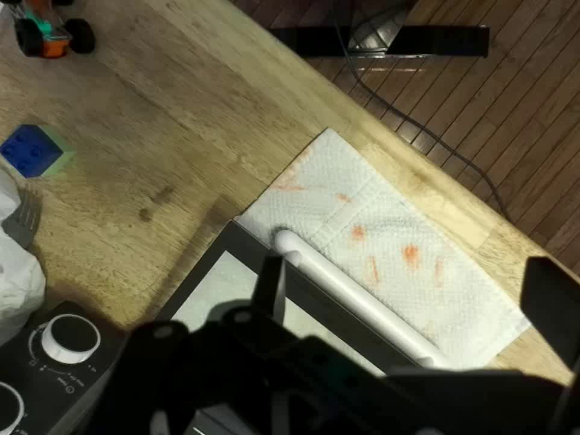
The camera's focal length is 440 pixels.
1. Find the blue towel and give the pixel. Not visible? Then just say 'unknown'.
unknown
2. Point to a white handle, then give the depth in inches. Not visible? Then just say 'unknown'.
355,295, 15 in
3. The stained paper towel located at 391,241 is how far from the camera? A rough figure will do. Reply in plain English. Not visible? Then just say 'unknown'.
16 in from the camera.
